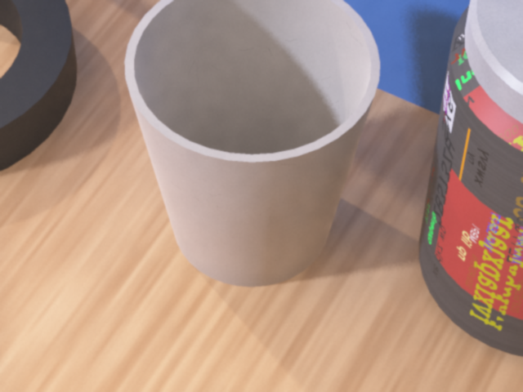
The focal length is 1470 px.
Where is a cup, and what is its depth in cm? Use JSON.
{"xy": [252, 107], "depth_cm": 55.0}
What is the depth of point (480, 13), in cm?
44.0
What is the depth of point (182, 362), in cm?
51.9
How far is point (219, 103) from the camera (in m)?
0.545
